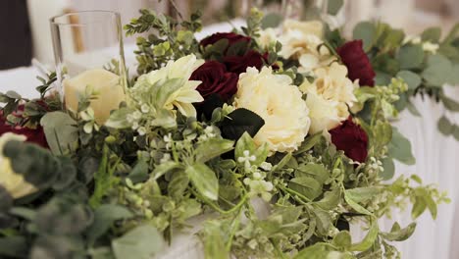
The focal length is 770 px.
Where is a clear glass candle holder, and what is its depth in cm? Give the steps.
Position in the image: (89, 60)
Edges: (81, 12), (100, 122)
Apparent span = √((100 - 81)² + (122 - 12)²) = 112 px
Actual span ≈ 13.3 cm
Distance = focal length × actual span / apparent span = 770 × 13.3 / 112 = 91.4 cm
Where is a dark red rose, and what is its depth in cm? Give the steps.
Position in the image: (225, 35)
Edges: (201, 40), (249, 37)
Apparent span = √((249 - 201)² + (40 - 37)²) = 48 px
Actual span ≈ 6.7 cm
Distance = focal length × actual span / apparent span = 770 × 6.7 / 48 = 107.5 cm
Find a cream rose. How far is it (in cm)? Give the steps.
Position in the image: (275, 108)
Edges: (248, 68), (297, 147)
Apparent span = √((297 - 248)² + (147 - 68)²) = 93 px
Actual span ≈ 11.1 cm
Distance = focal length × actual span / apparent span = 770 × 11.1 / 93 = 91.9 cm
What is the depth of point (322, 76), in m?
1.101
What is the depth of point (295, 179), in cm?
91.7
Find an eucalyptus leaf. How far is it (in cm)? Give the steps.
Position in the image: (60, 132)
Edges: (50, 112), (69, 152)
Apparent span = √((69 - 50)² + (152 - 112)²) = 44 px
Actual span ≈ 4.9 cm
Distance = focal length × actual span / apparent span = 770 × 4.9 / 44 = 85.8 cm
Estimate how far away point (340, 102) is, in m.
1.058
